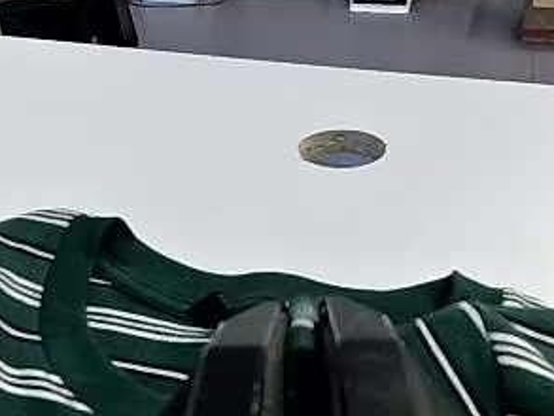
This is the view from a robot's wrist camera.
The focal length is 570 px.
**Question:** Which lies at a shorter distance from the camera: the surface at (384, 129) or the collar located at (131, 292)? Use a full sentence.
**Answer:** Checking the surface at (384, 129) against the collar located at (131, 292), the one with less depth is the collar located at (131, 292).

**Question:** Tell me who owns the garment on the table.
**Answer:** I can't tell from the photo who owns the garment.

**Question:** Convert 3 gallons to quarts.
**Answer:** 3 gallons is equal to 12 quarts.

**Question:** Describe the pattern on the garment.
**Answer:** It has white stripes, some single and some in groups, on a dark green background.

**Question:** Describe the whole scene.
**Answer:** A dark green garment with white stripes lies on a white tabletop, with the dark jaws of a gripper at its neckline. The tabletop has a round hole in it, and a grey floor with a few partly visible objects can be seen beyond its edge.

